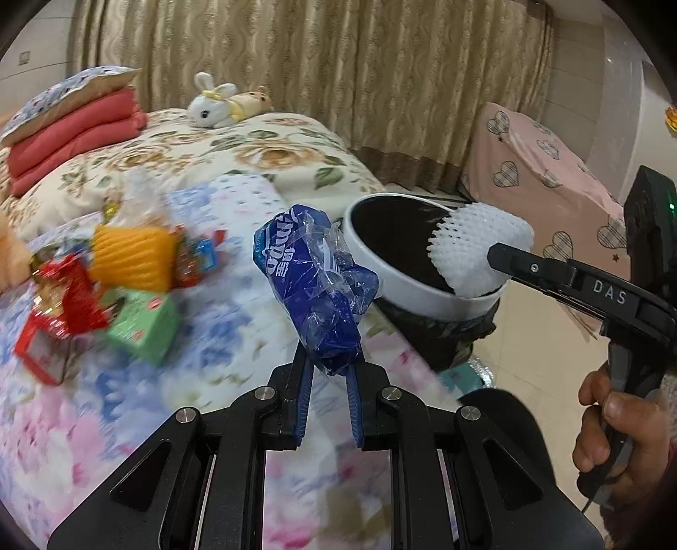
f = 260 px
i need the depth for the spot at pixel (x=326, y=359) about 10.1 cm
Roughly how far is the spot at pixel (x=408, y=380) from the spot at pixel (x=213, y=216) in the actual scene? about 29.9 cm
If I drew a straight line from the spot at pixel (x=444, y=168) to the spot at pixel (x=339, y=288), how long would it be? about 194.9 cm
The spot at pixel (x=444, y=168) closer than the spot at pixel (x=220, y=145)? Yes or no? no
